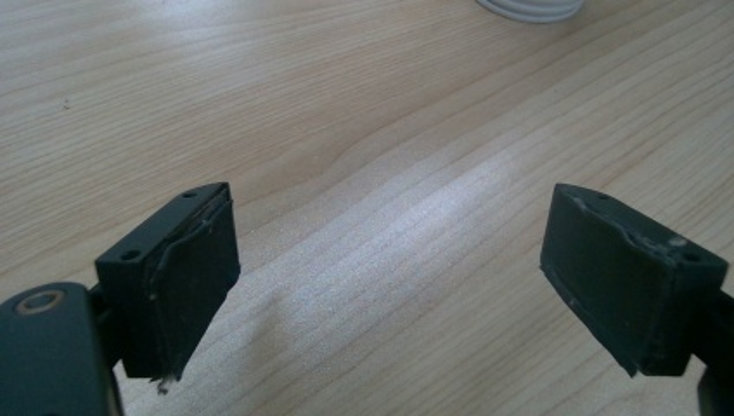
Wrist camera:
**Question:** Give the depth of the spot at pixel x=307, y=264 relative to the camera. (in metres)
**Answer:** The spot at pixel x=307, y=264 sits about 0.130m away.

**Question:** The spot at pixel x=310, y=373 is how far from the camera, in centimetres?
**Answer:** It's 11.3cm away.

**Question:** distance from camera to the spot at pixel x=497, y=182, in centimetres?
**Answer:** Estimated at 15.2cm.

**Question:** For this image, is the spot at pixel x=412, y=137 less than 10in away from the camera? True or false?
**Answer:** true

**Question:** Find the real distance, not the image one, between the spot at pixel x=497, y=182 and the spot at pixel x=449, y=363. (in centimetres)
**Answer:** Around 7.3cm.

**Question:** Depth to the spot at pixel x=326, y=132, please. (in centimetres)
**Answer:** Roughly 16.0cm from the viewpoint.

